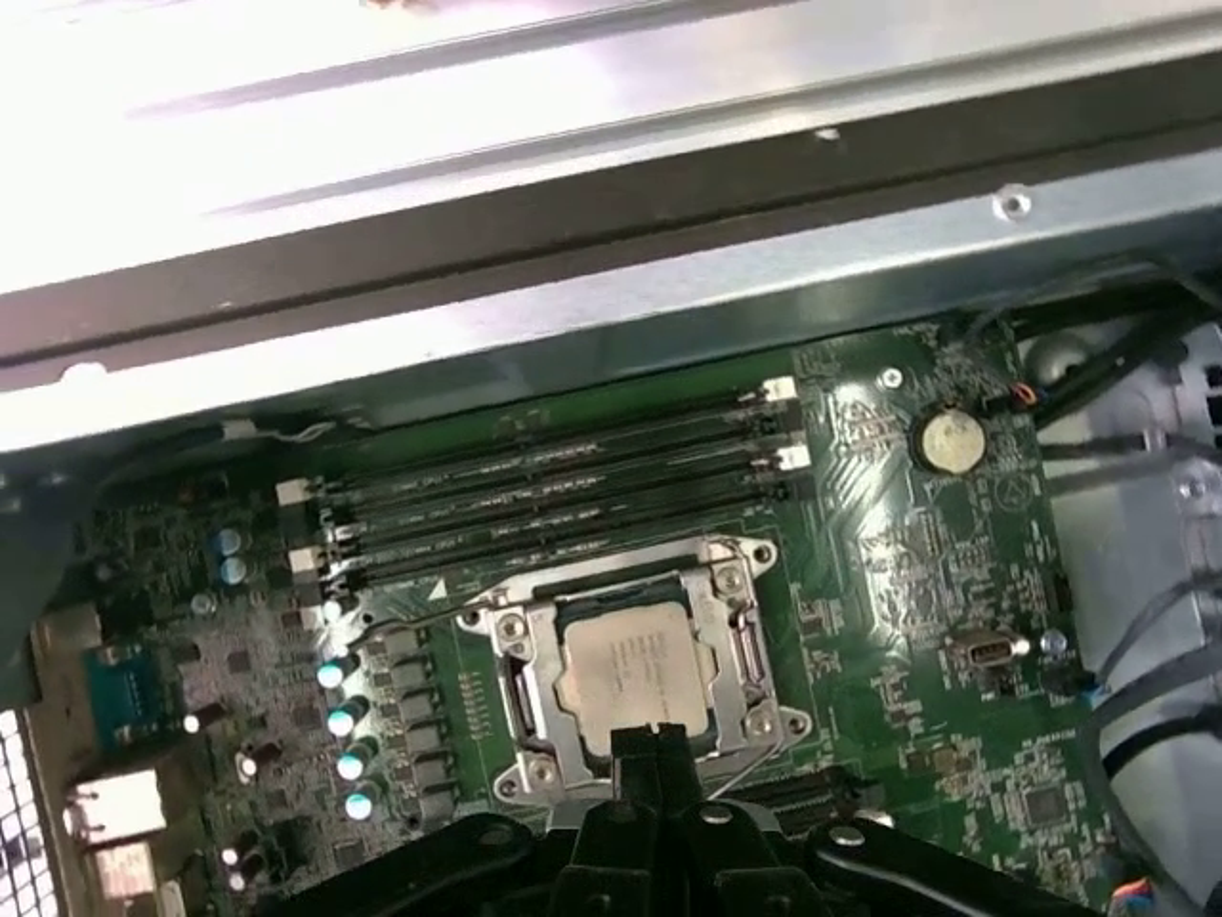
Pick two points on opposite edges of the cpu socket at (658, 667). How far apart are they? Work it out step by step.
Real size ≈ 8.2 cm
Edge pixels: (505, 699), (765, 646)
Size in pixels = √((765 − 505)² + (699 − 646)²) = 265 px
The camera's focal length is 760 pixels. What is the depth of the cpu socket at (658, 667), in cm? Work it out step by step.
Distance = focal length × real size ÷ size in pixels = 760 × 8.2 ÷ 265 = 23.5 cm
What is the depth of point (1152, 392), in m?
0.261
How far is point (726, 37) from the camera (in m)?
0.268
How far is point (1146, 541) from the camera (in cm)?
25.8
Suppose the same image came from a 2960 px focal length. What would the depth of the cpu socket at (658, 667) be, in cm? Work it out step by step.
Distance = focal length × real size ÷ size in pixels = 2960 × 8.2 ÷ 265 = 91.6 cm
